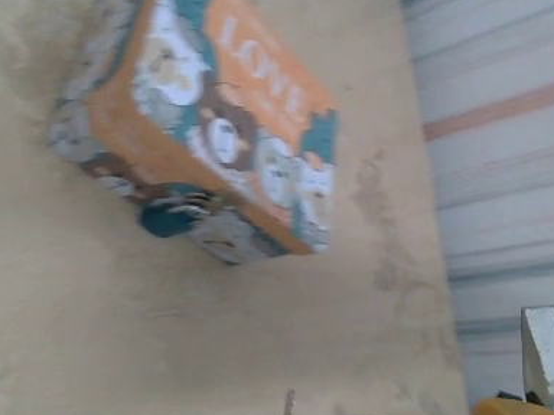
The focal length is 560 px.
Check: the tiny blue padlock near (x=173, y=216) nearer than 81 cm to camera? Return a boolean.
true
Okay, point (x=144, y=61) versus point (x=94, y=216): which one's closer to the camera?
Comparing point (x=144, y=61) and point (x=94, y=216), the smaller distance from the camera belongs to point (x=144, y=61).
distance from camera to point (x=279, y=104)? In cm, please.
The camera is separated from point (x=279, y=104) by 36.0 cm.
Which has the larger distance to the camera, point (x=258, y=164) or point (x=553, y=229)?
Between point (x=258, y=164) and point (x=553, y=229), the greater distance from the camera belongs to point (x=553, y=229).
